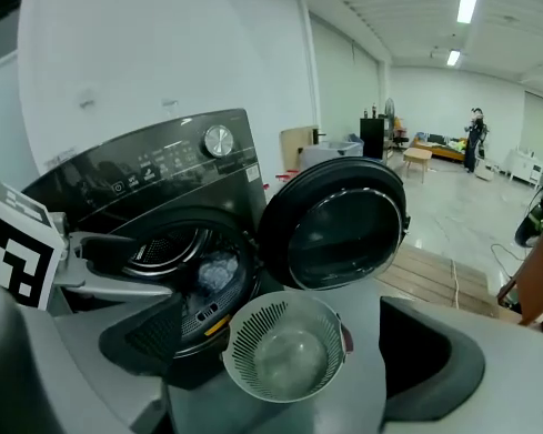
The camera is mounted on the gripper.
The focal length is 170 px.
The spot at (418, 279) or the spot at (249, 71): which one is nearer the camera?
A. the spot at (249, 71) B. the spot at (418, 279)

B

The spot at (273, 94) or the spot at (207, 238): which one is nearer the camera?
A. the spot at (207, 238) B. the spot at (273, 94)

A

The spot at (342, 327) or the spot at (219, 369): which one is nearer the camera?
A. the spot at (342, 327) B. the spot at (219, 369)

A

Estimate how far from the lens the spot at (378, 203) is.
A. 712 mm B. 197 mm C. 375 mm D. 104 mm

C

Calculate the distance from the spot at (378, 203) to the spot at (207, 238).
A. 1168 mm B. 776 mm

B

